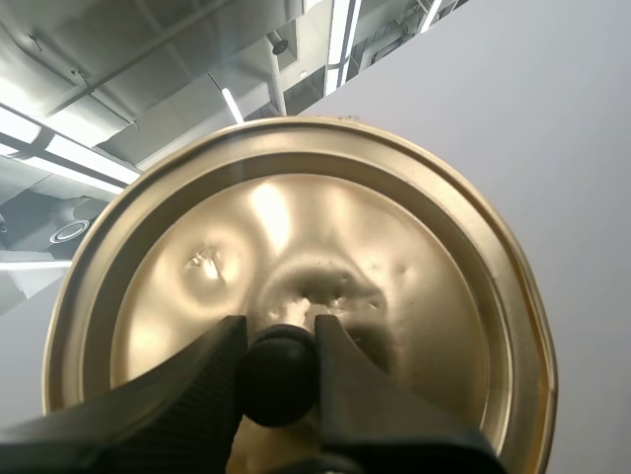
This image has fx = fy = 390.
Tell me which of pixel 432,81 and pixel 156,22 is more distant from the lens.
[a] pixel 432,81
[b] pixel 156,22
=> [b]
depth of pixel 481,17
[a] 25.2 centimetres
[b] 44.4 centimetres
=> [b]
delta depth pixel 256,21 vs pixel 600,19?
[a] 52.2 centimetres
[b] 25.4 centimetres
[c] 12.4 centimetres
=> [b]
If you measured straight from pixel 256,21 to pixel 600,19 with a ruler, what would you get?
[a] 28.5 centimetres
[b] 101.3 centimetres
[c] 53.7 centimetres
[d] 15.1 centimetres
=> [c]
Looking at this photo, would you say pixel 321,25 is nearer to the camera than pixel 570,391?
[a] Yes
[b] No
=> [b]
